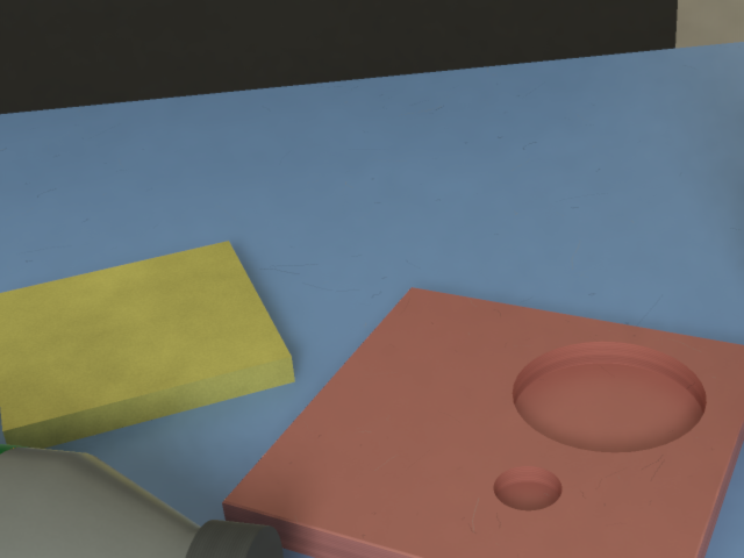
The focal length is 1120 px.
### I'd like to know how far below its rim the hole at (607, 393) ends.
about 0.8 cm

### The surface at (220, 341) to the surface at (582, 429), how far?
about 12.1 cm

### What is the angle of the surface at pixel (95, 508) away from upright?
about 66°

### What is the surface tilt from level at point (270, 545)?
about 90°

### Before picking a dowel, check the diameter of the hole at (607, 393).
about 5.5 cm

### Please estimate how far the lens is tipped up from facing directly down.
about 61°

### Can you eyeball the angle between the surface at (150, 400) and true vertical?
about 1°

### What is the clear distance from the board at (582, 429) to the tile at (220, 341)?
about 1.8 cm

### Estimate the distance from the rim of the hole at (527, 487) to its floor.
about 0.5 cm

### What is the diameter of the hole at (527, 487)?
about 1.8 cm

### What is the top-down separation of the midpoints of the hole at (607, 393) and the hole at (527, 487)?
about 4.8 cm

